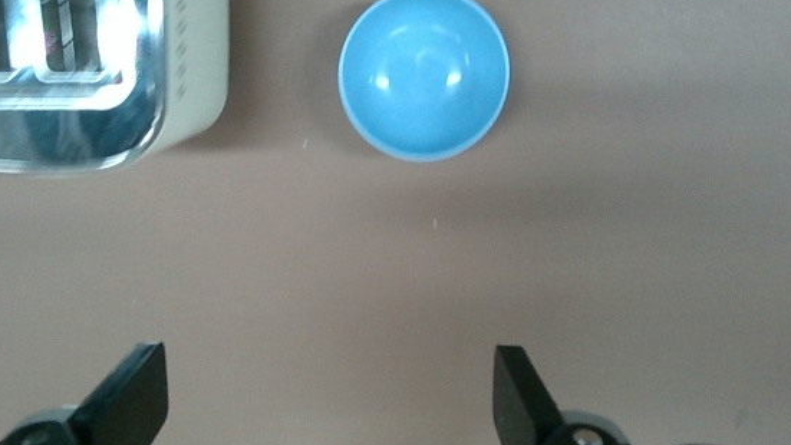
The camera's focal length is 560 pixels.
the blue bowl near <425, 62> width (real) = 5.5 inches
